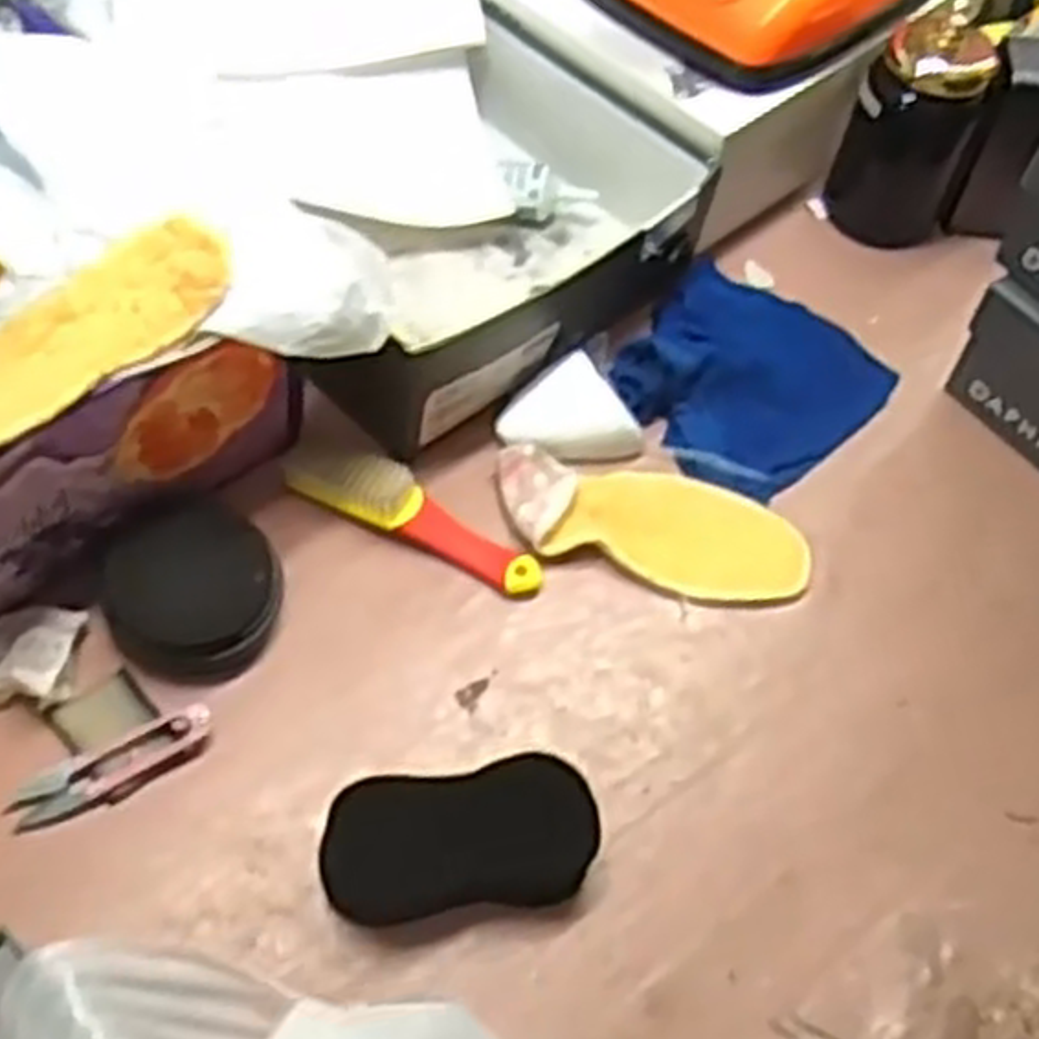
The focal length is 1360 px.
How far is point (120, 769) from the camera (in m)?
0.668
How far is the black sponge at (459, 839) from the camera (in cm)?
65.1
